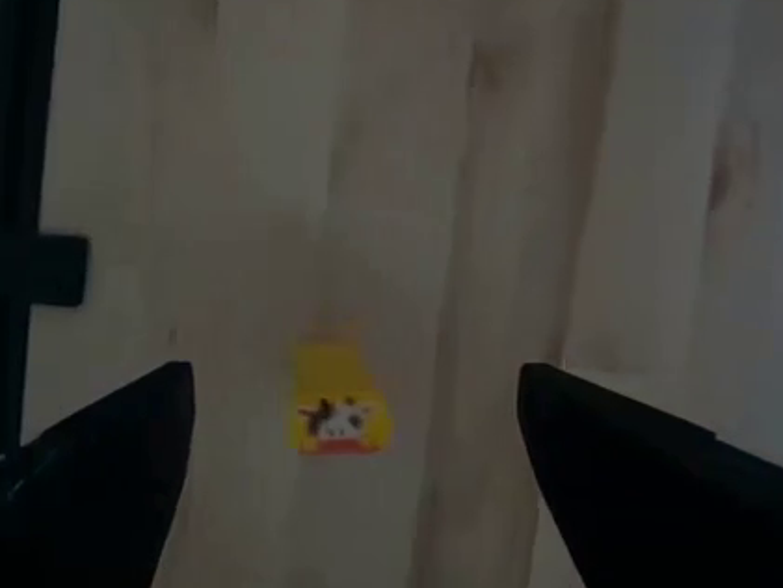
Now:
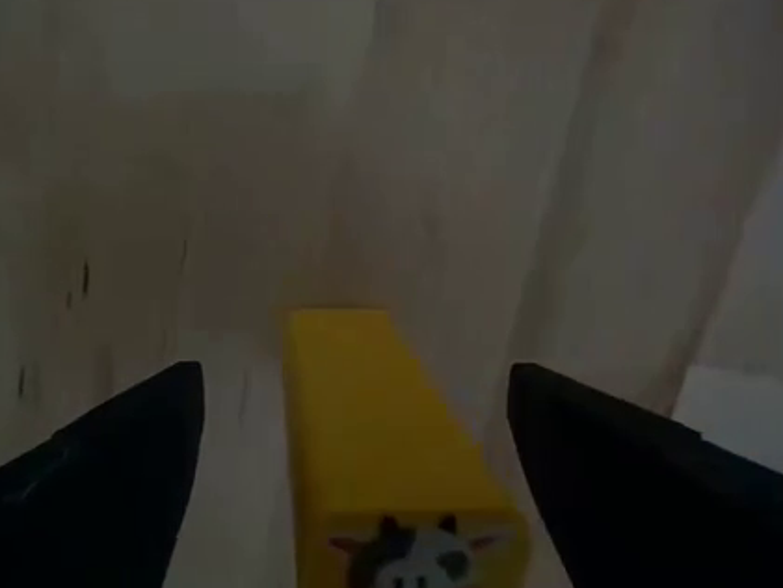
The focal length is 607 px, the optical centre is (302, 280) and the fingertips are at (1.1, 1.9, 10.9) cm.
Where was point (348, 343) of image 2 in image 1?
[321, 354]
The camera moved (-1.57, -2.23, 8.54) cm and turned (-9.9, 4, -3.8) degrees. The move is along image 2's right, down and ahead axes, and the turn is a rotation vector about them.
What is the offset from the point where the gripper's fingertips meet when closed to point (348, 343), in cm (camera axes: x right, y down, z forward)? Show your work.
Match in image 1: (321, 354)
Lens distortion: small
Corrected for the turn = (321, 354) rotated by (9.9, -4, 3.8) degrees = (277, 248)
Parallax in y = 248 − 343 = -95 px
Pixels from centre = 248 − 280 = -32 px
Depth = (focal length × move down − pixels from centre × move ahead) ÷ parallax = (607 × (-2.23) − (-32) × 8.54) ÷ (-95) = (-1353.61 − (-273.28)) ÷ (-95) = -1080.33 ÷ (-95) = 11.4 cm
Right of the camera = (x − centre x) × depth ÷ focal length = (348 − 302) × 11.4 ÷ 607 = 0.9 cm
Down from the camera = (y − centre y) × depth ÷ focal length = (343 − 280) × 11.4 ÷ 607 = 1.2 cm
Offset = (right, down, depth) − fingertips = (0.9, 1.2, 11.4) − (1.1, 1.9, 10.9) = (-0.2, -0.7, 0.5) cm
Between the fingers? maybe
